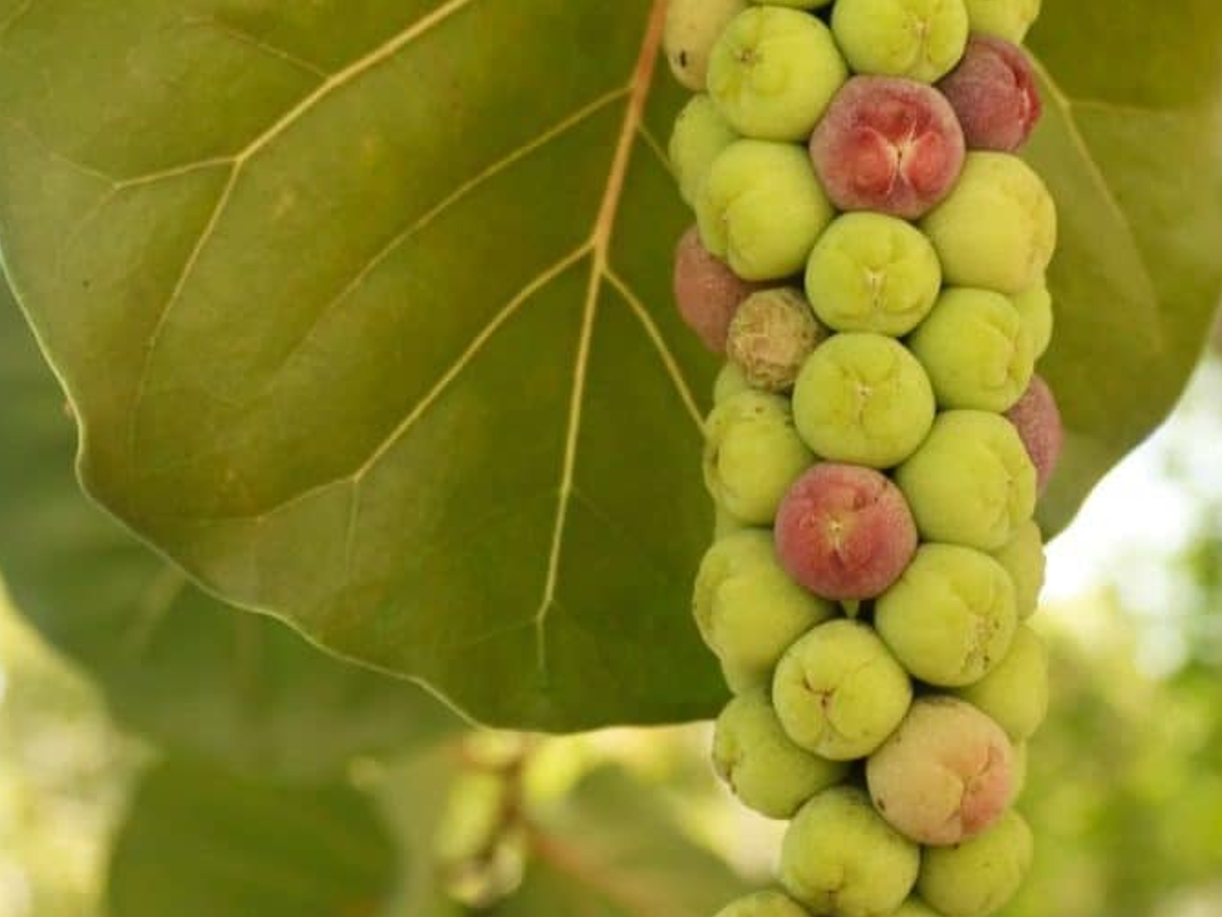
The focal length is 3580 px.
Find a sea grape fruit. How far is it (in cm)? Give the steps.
Pixel: (888, 147)
Endpoints: (809, 145), (963, 149)
Apparent size = sqrt((963 - 809)^2 + (149 - 145)^2) = 154 px
Physical size ≈ 1.9 cm
Depth = focal length * physical size / apparent size = 3580 * 1.9 / 154 = 44.2 cm
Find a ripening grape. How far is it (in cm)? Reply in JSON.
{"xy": [864, 323], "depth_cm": 43.5}
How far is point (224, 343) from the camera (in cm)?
53.4
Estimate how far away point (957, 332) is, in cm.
43.8
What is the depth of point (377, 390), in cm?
54.4
